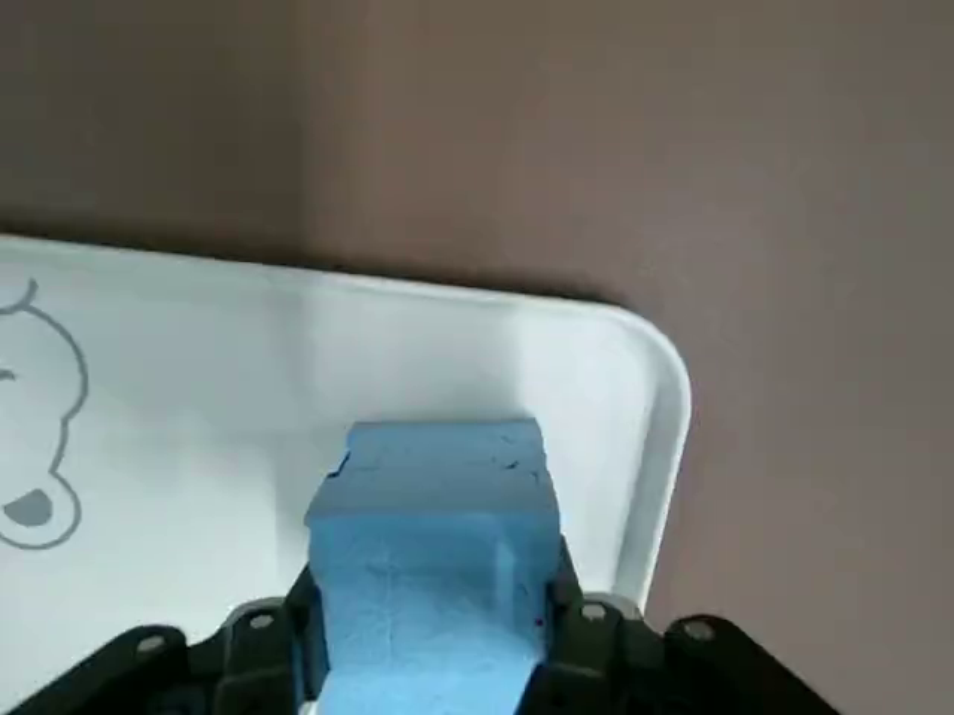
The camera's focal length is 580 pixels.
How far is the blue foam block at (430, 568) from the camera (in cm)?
12.9
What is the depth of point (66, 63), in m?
0.149
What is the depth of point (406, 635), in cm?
13.1
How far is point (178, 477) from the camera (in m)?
0.178
